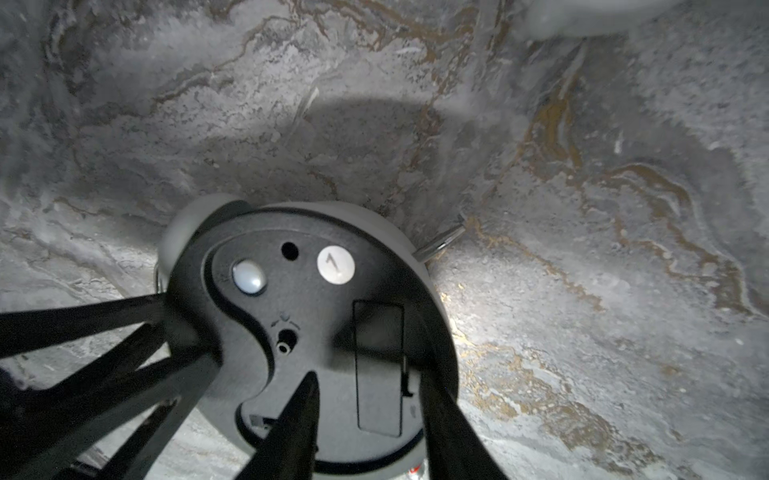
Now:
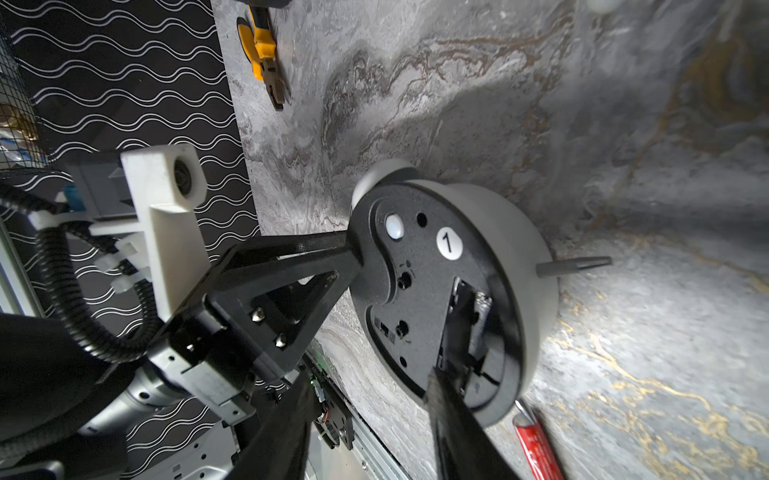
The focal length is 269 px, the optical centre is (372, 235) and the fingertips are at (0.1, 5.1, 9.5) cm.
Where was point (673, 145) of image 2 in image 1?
[523, 169]
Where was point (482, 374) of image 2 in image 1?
[411, 393]
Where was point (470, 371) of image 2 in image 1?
[402, 396]
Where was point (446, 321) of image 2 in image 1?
[356, 359]
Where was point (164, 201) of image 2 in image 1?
out of view
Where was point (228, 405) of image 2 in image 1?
out of view
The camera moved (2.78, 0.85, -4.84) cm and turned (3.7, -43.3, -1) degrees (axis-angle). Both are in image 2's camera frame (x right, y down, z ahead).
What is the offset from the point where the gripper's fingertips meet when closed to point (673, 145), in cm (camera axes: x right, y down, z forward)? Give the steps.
Match in image 1: (523, 169)
Lens distortion: small
With the camera's turn undone = (523, 169) rotated by (-3.7, 43.3, 1) degrees = (1211, 95)
Disparity in x = 1211 − 673 = 538 px
Pixels from centre = 1211 − 372 = 839 px
Depth = (focal length × move right − pixels from centre × move ahead) ÷ disparity = (269 × 2.78 − 839 × (-4.84)) ÷ 538 = (747.82 − (-4060.76)) ÷ 538 = 4808.58 ÷ 538 = 8.9 cm
Right of the camera ≈ 10.0 cm
Down from the camera ≈ -2.8 cm
Offset = (right, down, depth) − fingertips = (10.0, -2.8, 8.9) − (0.1, 5.1, 9.5) = (9.9, -7.9, -0.6) cm
If I closed now, would that point be between the fingertips? no
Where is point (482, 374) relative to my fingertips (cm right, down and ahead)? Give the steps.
Match in image 1: (411, 393)
Lens distortion: small
With the camera's turn undone = (411, 393) rotated by (-3.7, 43.3, 1) degrees = (718, 528)
Disparity in x = 718 − 482 = 236 px
Pixels from centre = 718 − 372 = 346 px
Depth = (focal length × move right − pixels from centre × move ahead) ÷ disparity = (269 × 2.78 − 346 × (-4.84)) ÷ 236 = (747.82 − (-1674.64)) ÷ 236 = 2422.46 ÷ 236 = 10.3 cm
Right of the camera ≈ 4.2 cm
Down from the camera ≈ 5.0 cm
Offset = (right, down, depth) − fingertips = (4.2, 5.0, 10.3) − (0.1, 5.1, 9.5) = (4.1, -0.1, 0.8) cm
If I closed now, would that point be between the fingertips? maybe
